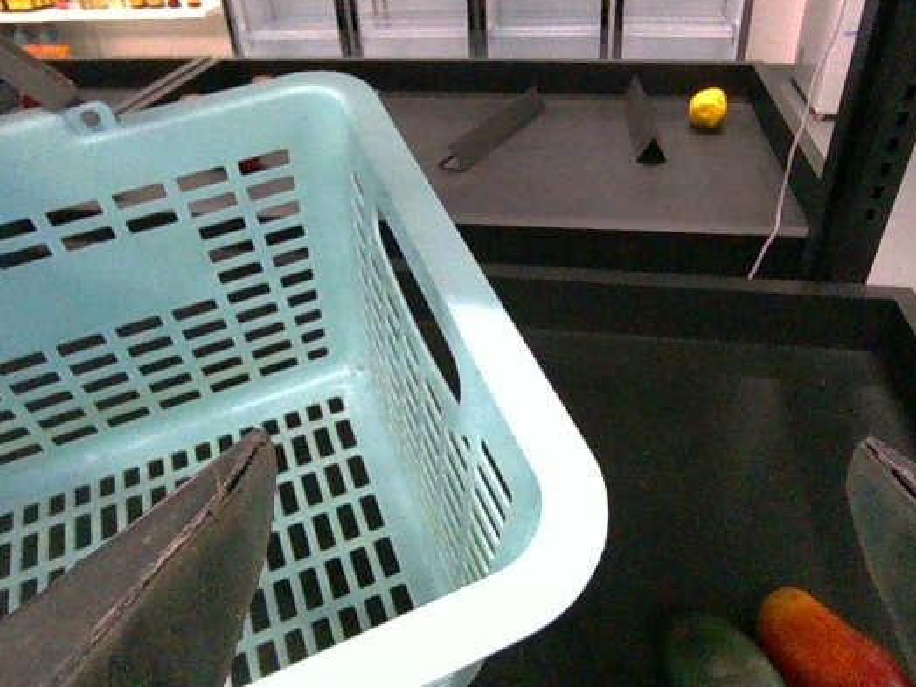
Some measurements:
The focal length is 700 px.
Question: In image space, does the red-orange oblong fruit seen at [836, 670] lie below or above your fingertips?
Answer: below

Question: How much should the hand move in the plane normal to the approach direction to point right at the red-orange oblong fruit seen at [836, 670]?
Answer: 197 mm to the right and 339 mm down

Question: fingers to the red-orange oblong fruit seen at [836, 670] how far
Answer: 431 mm

